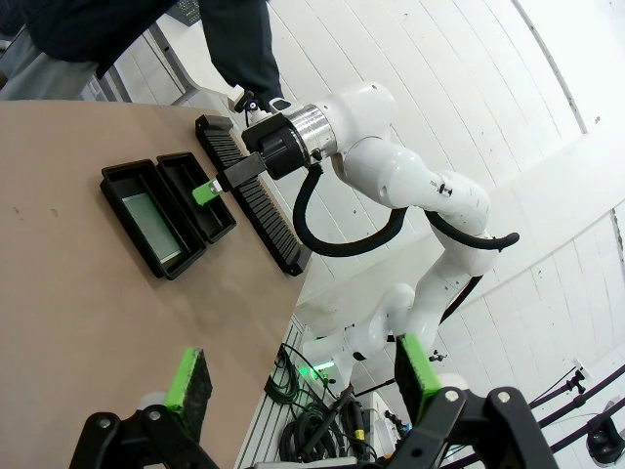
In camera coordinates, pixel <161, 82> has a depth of 2.1 meters.
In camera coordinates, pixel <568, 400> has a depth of 2.0 meters.
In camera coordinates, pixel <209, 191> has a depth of 0.5 meters.
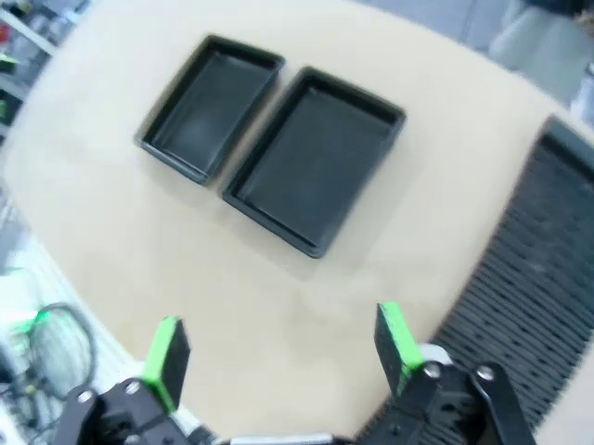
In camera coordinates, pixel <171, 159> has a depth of 0.4 meters.
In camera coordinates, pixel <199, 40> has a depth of 0.5 meters.
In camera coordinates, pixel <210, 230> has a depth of 0.4 meters.
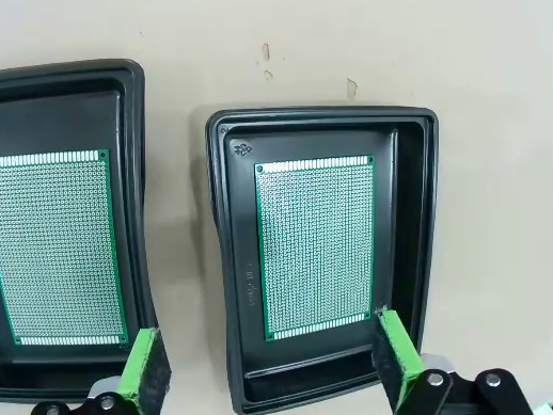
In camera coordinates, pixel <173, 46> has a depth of 0.2 meters.
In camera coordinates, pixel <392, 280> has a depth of 0.3 meters.
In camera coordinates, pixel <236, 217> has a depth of 0.2 meters.
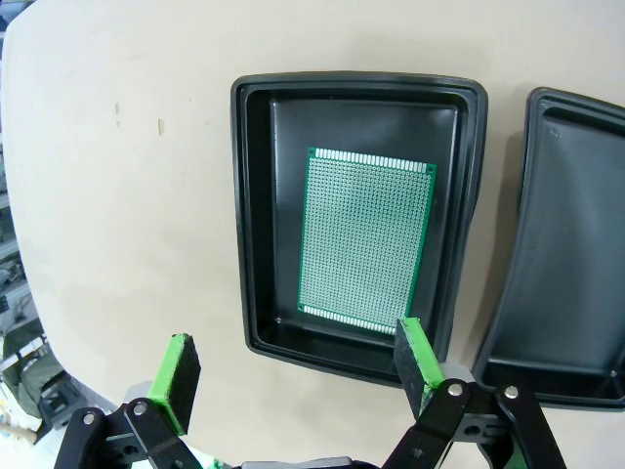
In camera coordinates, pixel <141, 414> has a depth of 0.1 meters.
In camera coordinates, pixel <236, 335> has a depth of 0.3 meters.
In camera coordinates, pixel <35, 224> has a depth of 0.4 meters.
